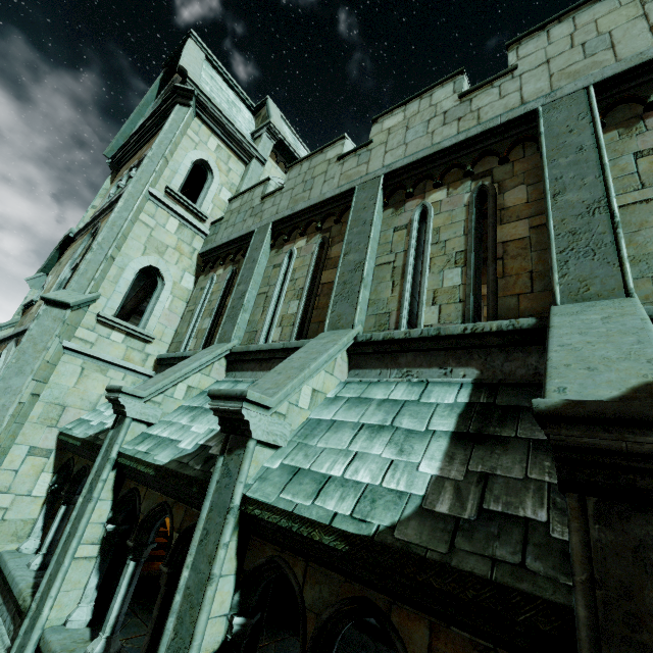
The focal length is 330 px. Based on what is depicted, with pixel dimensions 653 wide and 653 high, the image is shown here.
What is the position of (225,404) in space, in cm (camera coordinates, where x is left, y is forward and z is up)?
(108, 351, -84)

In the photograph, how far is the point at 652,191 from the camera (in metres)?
3.67

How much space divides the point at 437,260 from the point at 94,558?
6.91 metres

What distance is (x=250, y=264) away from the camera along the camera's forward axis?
8070 mm

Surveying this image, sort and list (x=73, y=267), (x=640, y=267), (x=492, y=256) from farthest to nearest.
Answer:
(x=73, y=267) > (x=492, y=256) > (x=640, y=267)

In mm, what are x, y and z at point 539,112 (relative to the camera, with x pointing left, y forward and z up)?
(-3100, 4758, 3115)

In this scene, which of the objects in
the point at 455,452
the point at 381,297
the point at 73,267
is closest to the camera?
the point at 455,452

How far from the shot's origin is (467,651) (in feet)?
6.74

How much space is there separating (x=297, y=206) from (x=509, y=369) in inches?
239

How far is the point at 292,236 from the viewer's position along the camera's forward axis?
314 inches

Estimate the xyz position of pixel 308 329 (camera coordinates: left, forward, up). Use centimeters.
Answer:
(33, 611, -5)

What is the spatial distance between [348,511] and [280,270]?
226 inches

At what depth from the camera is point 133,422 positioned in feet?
18.2

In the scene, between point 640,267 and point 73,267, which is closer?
point 640,267

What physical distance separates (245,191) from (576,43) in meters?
8.44

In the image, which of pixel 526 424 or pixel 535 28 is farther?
pixel 535 28

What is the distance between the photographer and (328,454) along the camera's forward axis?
342cm

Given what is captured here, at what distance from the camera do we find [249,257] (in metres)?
8.27

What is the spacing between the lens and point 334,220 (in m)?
7.00

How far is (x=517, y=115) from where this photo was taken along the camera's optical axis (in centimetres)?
499

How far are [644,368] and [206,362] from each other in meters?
6.35

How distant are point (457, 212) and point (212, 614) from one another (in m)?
5.89
